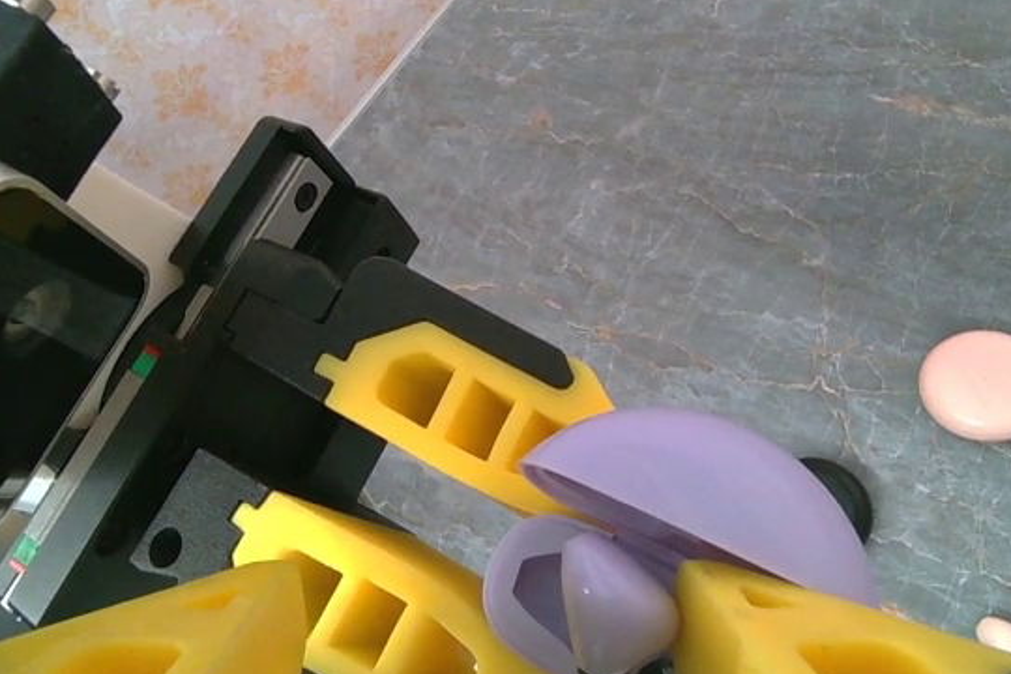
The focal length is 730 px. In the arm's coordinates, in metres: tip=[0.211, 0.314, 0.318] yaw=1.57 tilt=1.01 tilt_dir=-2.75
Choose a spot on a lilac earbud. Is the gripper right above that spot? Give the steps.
Lilac earbud: pixel (620, 615)
Spot straight below the gripper: (511, 596)
Gap right in the image ≈ 0.016 m
Gap up in the image ≈ -0.003 m
Image right, in the arm's axes = (cos(yaw), sin(yaw)) = (cos(1.57), sin(1.57)) = (0.001, 1.000)
Image up, in the arm's axes = (-sin(yaw), cos(yaw)) = (-1.000, 0.001)
Move = gap right × image right + gap up × image up = 0.016 × (0.001, 1.000) + (-0.003) × (-1.000, 0.001) = (0.003, 0.016) m
Target = tip + move = (0.211, 0.314) + (0.003, 0.016) = (0.214, 0.330) m
Distance to move = √(0.003² + 0.016²) = 0.016 m
Lined up (within 0.02 m)? 0.016 < 0.02, so yes
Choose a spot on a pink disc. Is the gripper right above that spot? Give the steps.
Pink disc: pixel (987, 384)
Spot straight below the gripper: (511, 596)
Gap right in the image ≈ 0.083 m
Gap up in the image ≈ 0.102 m
Image right, in the arm's axes = (cos(yaw), sin(yaw)) = (cos(1.57), sin(1.57)) = (0.001, 1.000)
Image up, in the arm's axes = (-sin(yaw), cos(yaw)) = (-1.000, 0.001)
Move = gap right × image right + gap up × image up = 0.083 × (0.001, 1.000) + 0.102 × (-1.000, 0.001) = (-0.102, 0.083) m
Target = tip + move = (0.211, 0.314) + (-0.102, 0.083) = (0.109, 0.397) m
Distance to move = √((-0.102)² + 0.083²) = 0.132 m
Lined up (within 0.02 m)? 0.132 ≥ 0.02, so no
